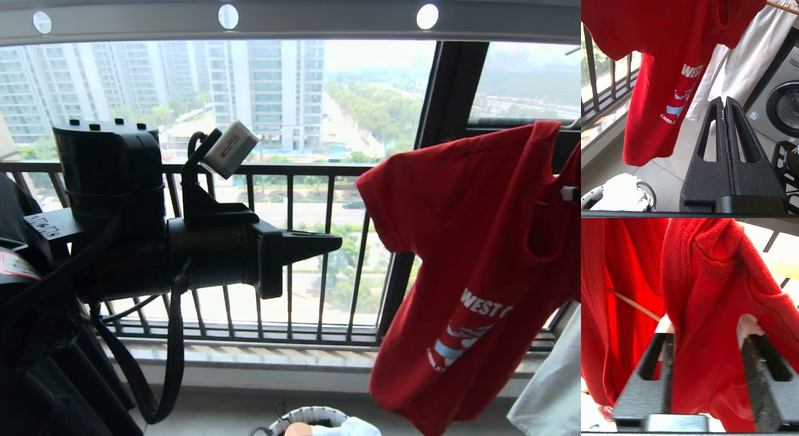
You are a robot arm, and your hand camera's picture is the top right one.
1. How far from the camera would you say the spot at 762,114 is?
1.56 m
2. Which one is farther, camera-wise: the spot at 792,160 or the spot at 780,114?
the spot at 780,114
3. Taking depth into account, what's the distance between the spot at 584,172 and the spot at 595,173?
0.06 m
4. Work out how far the spot at 621,115 is from the camera's viewpoint.
1.21 m
5. Which one's nearer, the spot at 788,112 or the spot at 584,172?
the spot at 584,172
6. How far is the spot at 595,173 from where the picture was taken?
1.21 m
7. how far between the spot at 780,114 and the spot at 792,160
1.05 m
